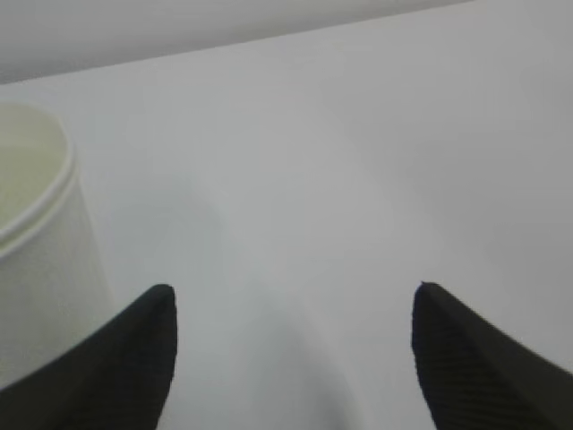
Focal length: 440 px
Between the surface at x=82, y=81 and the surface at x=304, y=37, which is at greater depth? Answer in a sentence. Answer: The surface at x=304, y=37 is further.
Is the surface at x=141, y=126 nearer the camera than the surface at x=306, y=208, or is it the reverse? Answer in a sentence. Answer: The closer one is the surface at x=306, y=208.
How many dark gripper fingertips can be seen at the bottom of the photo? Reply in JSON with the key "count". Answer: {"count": 2}
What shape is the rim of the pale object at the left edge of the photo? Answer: The rim is rounded and curved, though only part of it is in view.
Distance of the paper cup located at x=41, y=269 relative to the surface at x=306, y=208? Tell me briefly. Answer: roughly 137 mm
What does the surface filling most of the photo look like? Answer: It is a plain, smooth, light grey or whitish surface.
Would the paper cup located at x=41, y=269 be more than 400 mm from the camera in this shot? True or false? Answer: false
